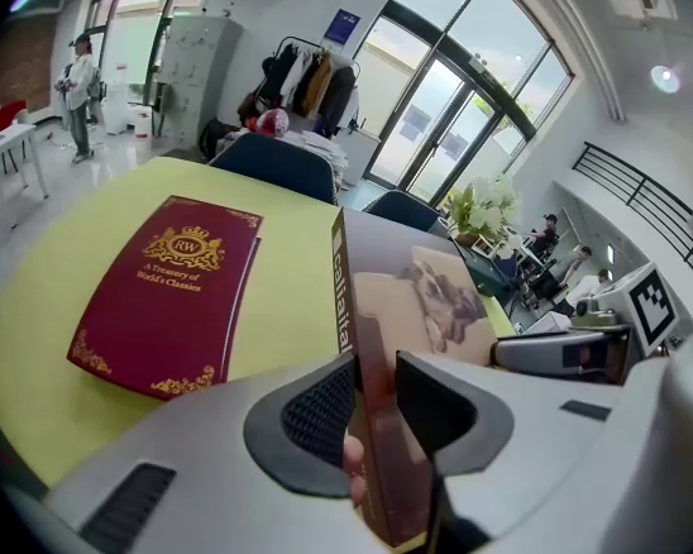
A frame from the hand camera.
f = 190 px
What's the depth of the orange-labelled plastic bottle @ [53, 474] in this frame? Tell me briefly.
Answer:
I don't see any orange-labelled plastic bottle in this image.
